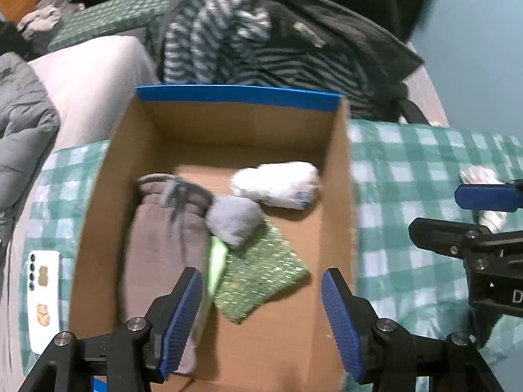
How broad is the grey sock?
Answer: It measures about 5.2cm.
